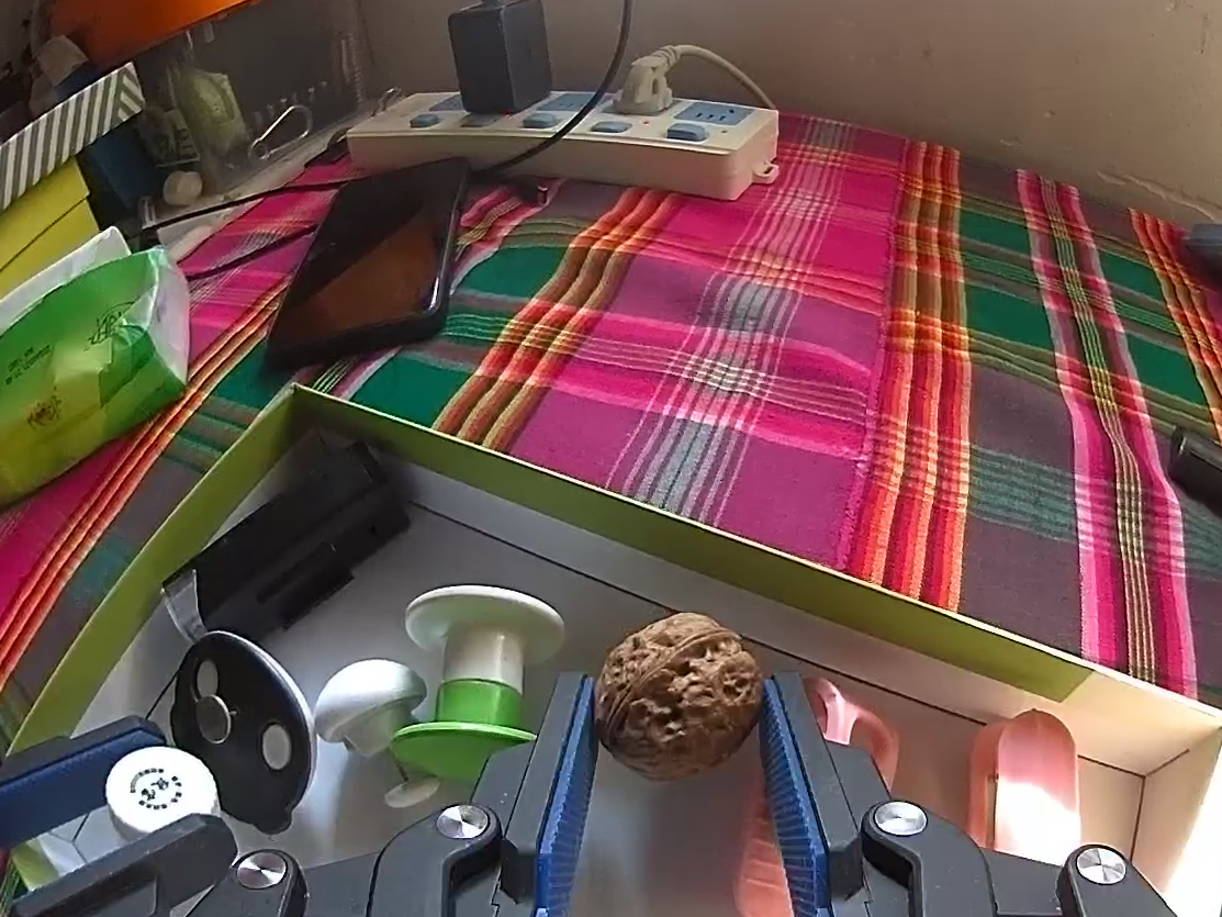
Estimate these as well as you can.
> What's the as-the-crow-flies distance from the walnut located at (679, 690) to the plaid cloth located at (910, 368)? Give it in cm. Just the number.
15.4
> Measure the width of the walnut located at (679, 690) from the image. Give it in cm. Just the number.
2.9
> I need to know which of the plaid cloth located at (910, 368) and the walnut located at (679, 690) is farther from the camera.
plaid cloth
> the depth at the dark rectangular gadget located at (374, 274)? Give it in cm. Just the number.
24.4
